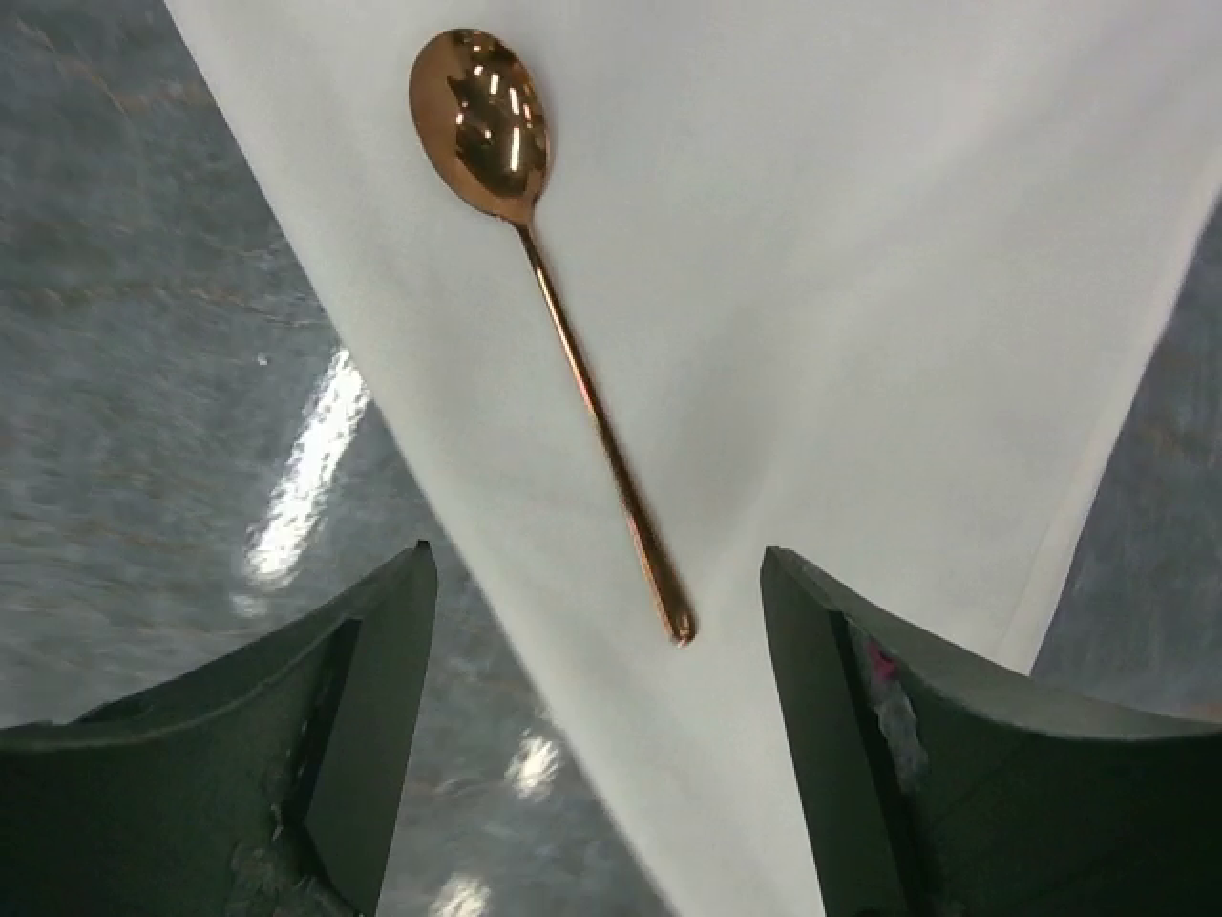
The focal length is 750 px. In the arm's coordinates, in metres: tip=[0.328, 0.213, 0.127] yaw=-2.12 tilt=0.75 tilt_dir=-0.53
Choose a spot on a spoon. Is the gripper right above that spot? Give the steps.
Spoon: pixel (573, 373)
Spot straight below the gripper: (606, 485)
Error right in the image ≈ -0.012 m
Error up in the image ≈ 0.038 m
Image right, in the arm's axes = (cos(yaw), sin(yaw)) = (cos(-2.12), sin(-2.12)) = (-0.522, -0.853)
Image up, in the arm's axes = (-sin(yaw), cos(yaw)) = (0.853, -0.522)
Move = error right * image right + error up * image up = -0.012 * (-0.522, -0.853) + 0.038 * (0.853, -0.522) = (0.039, -0.010) m
Goal = tip + move = (0.328, 0.213) + (0.039, -0.010) = (0.367, 0.203) m
Distance to move = sqrt(0.039^2 + (-0.010)^2) = 0.040 m
Lined up (within 0.02 m)? 0.040 >= 0.02, so no
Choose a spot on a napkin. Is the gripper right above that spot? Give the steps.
Napkin: pixel (820, 287)
Spot straight below the gripper: (606, 485)
Error right in the image ≈ 0.071 m
Error up in the image ≈ 0.067 m
Image right, in the arm's axes = (cos(yaw), sin(yaw)) = (cos(-2.12), sin(-2.12)) = (-0.522, -0.853)
Image up, in the arm's axes = (-sin(yaw), cos(yaw)) = (0.853, -0.522)
Move = error right * image right + error up * image up = 0.071 * (-0.522, -0.853) + 0.067 * (0.853, -0.522) = (0.020, -0.096) m
Goal = tip + move = (0.328, 0.213) + (0.020, -0.096) = (0.348, 0.117) m
Distance to move = sqrt(0.020^2 + (-0.096)^2) = 0.098 m
Lined up (within 0.02 m)? 0.098 >= 0.02, so no
